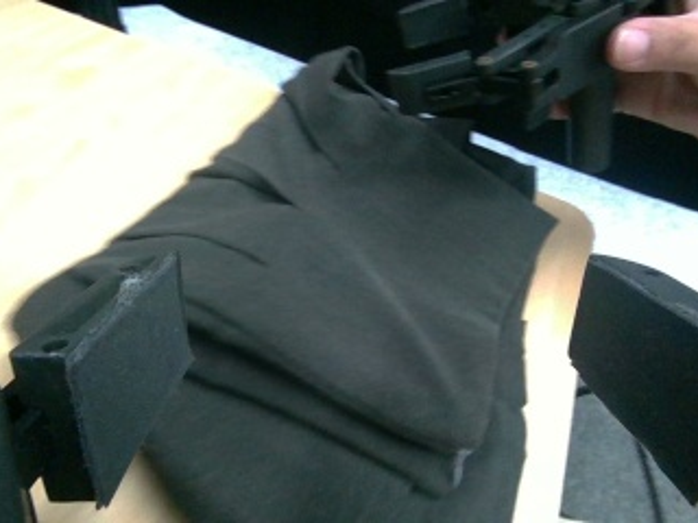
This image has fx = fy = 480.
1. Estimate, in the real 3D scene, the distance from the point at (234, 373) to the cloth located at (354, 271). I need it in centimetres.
About 8 centimetres, straight-line.
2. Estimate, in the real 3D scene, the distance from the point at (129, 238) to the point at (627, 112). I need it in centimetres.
About 29 centimetres, straight-line.
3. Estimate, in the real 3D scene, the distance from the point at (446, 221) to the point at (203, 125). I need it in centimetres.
About 20 centimetres, straight-line.
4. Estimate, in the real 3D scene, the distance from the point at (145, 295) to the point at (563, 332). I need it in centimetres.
About 25 centimetres, straight-line.
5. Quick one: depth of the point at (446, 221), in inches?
The depth is 11 inches.
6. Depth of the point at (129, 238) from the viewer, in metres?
About 0.23 metres.
